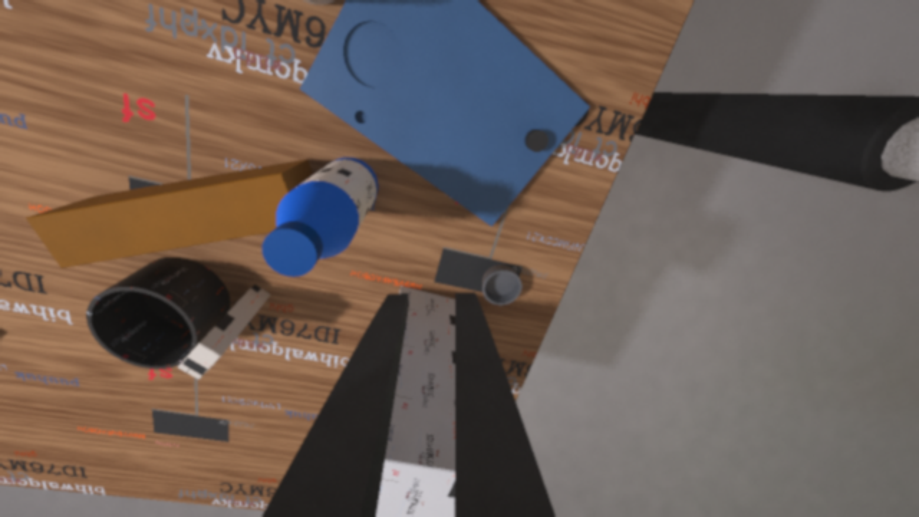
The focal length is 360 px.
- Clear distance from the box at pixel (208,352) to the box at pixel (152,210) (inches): 2.8
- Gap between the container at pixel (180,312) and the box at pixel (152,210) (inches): 1.0
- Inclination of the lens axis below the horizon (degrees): 65
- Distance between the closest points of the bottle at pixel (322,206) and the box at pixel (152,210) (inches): 0.2
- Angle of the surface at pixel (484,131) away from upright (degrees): 90
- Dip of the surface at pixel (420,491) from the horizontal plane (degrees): 0
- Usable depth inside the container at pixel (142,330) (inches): 2.4
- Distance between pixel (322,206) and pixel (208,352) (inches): 7.2
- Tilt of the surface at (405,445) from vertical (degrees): 0
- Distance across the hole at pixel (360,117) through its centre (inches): 0.4
